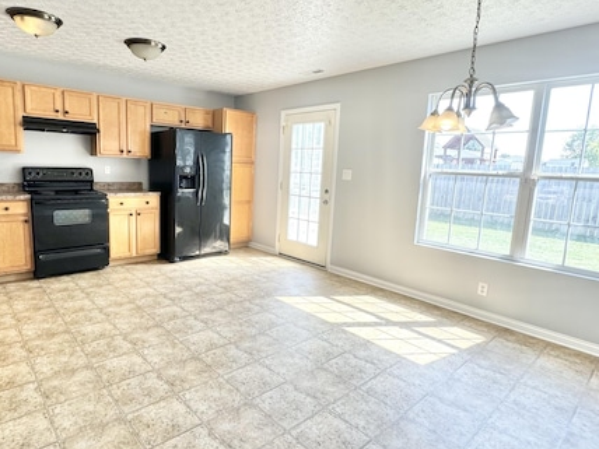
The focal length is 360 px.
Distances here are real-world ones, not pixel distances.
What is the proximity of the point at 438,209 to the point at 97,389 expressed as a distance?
3314mm

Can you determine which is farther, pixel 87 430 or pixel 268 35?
pixel 268 35

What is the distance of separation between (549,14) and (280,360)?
3.04 metres

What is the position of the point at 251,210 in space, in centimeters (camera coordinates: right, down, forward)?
(-82, -23, 579)

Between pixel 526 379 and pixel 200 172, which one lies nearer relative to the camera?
pixel 526 379

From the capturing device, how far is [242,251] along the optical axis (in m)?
5.61

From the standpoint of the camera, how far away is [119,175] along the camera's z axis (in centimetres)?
477

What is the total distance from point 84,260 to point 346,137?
3.42 metres

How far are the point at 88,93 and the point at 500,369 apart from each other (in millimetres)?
4837

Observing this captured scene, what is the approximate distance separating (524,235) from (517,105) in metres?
1.11

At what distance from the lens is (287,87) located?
5.09 metres

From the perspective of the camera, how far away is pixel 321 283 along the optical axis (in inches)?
168

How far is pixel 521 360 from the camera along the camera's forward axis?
2.84 metres

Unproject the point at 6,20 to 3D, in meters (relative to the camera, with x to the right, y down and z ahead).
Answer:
(-2.40, -1.67, 2.70)

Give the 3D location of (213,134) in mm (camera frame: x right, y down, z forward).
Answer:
(-1198, -1219, 4820)

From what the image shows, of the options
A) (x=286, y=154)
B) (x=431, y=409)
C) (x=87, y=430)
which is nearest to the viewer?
(x=87, y=430)

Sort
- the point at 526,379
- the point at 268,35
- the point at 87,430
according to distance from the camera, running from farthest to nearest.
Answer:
the point at 268,35 → the point at 526,379 → the point at 87,430

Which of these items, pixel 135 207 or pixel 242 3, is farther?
pixel 135 207

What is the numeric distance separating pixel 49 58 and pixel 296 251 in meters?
3.81

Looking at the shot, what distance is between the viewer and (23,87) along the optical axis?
3.61 meters

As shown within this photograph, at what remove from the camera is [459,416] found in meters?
2.15

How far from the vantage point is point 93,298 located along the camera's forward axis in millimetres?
3337

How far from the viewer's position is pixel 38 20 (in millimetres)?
2531
